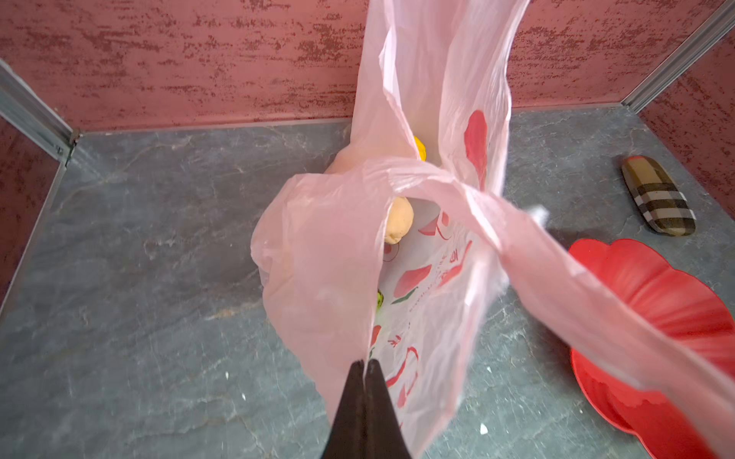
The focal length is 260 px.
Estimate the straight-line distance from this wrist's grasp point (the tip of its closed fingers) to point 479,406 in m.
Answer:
0.282

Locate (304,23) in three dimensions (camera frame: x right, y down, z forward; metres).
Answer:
(-0.087, -0.276, 0.371)

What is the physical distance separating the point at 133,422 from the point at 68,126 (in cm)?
45.6

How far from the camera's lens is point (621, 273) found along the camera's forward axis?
37.9 cm

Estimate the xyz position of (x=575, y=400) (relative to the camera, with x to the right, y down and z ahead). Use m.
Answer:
(0.255, 0.196, 0.312)

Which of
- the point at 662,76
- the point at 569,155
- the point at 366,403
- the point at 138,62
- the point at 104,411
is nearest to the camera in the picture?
the point at 366,403

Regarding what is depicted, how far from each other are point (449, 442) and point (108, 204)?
1.722ft

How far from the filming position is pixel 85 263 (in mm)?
325

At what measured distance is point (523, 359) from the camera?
32.8cm

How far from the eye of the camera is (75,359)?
0.913 ft

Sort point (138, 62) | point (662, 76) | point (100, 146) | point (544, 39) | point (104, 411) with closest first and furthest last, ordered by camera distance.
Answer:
1. point (104, 411)
2. point (138, 62)
3. point (100, 146)
4. point (544, 39)
5. point (662, 76)

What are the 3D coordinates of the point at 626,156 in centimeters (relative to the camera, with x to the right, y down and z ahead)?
(53.6, -13.8, 52.8)

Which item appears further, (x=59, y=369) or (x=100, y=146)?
(x=100, y=146)

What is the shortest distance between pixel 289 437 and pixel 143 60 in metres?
0.501

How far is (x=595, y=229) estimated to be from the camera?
17.06 inches

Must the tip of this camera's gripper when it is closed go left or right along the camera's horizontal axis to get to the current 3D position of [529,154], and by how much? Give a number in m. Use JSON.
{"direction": "right", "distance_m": 0.320}

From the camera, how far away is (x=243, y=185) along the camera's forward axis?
0.403 m

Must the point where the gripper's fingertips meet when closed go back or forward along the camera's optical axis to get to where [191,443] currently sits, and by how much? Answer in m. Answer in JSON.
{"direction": "forward", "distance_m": 0.162}

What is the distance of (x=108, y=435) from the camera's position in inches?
9.99

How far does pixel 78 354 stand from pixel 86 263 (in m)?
0.105

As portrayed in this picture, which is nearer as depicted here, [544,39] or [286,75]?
[286,75]

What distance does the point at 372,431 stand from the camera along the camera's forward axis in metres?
0.064

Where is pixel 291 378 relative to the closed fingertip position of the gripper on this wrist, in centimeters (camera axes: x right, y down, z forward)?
(-8.3, 10.9, 19.6)

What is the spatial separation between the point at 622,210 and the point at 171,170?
30.10 inches

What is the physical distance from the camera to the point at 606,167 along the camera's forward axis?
50.7 cm

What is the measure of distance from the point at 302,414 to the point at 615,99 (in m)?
0.926

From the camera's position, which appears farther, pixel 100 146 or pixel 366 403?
pixel 100 146
